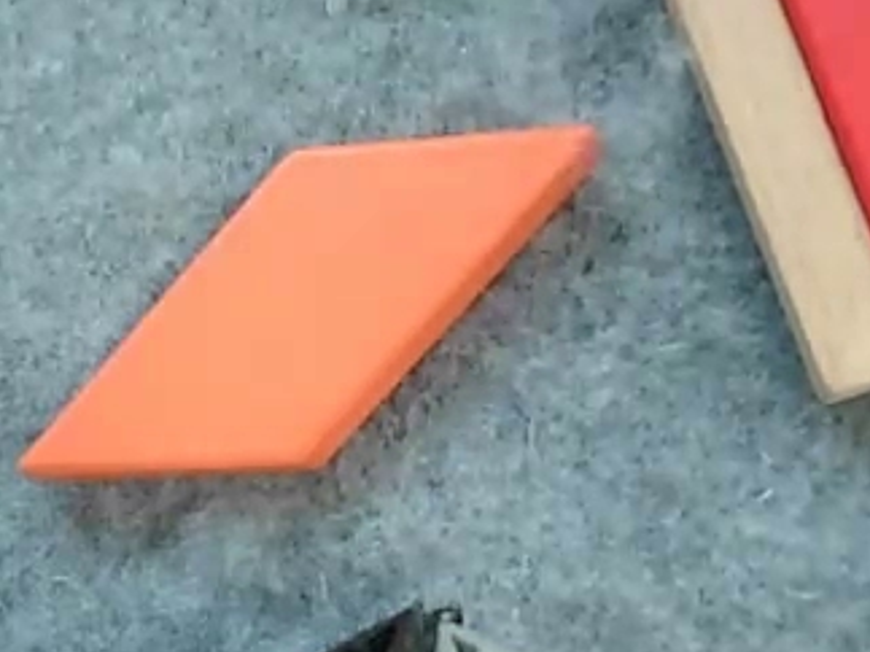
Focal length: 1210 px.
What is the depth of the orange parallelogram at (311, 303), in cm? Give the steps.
Real size ≈ 2.6 cm
Endpoints: (225, 224), (397, 382)
Size in the image = √((397 - 225)² + (382 - 224)²) = 234 px
Distance from the camera = focal length × real size / size in the image = 1210 × 2.6 / 234 = 13.4 cm
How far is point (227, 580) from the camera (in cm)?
14.0
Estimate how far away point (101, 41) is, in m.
0.148
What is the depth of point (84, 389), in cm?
13.6
